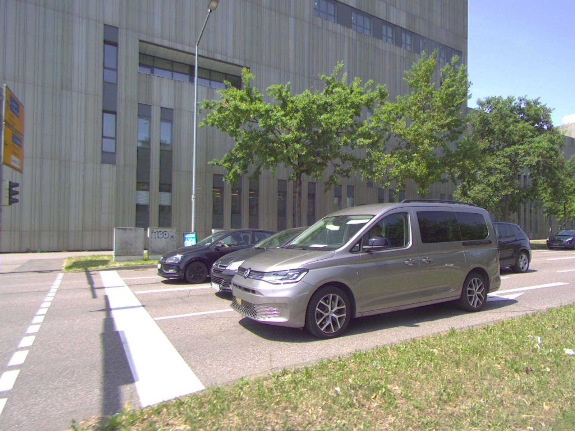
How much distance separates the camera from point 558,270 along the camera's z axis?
36.9 ft

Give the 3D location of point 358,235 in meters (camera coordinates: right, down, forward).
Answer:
(0.97, 0.26, 4.84)

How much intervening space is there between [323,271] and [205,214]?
65.4 ft

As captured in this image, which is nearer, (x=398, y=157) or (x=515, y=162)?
(x=398, y=157)

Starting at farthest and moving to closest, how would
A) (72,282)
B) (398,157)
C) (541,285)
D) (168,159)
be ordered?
(398,157)
(168,159)
(72,282)
(541,285)

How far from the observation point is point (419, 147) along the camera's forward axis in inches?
850

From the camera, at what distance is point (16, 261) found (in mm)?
14717

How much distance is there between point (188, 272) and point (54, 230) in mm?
14099

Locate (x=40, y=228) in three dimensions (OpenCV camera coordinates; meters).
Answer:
(-13.12, 0.68, 19.11)

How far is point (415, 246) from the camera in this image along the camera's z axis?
5284 mm

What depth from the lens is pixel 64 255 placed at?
16.9 meters

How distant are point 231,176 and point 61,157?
919cm

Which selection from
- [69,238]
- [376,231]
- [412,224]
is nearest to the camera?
[412,224]

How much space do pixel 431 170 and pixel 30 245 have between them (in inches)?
955

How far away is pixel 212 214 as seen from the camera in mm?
23826

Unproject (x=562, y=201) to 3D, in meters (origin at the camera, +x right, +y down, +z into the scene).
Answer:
(30.95, -1.48, 39.17)

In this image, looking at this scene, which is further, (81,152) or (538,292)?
(81,152)

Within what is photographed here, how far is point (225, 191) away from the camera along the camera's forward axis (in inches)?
950

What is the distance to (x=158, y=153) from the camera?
22137 mm

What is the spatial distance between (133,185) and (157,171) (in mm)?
1607

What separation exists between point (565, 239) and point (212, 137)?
89.8 ft

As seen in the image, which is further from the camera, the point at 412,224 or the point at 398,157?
the point at 398,157

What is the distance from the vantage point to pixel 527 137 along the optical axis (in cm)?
2553
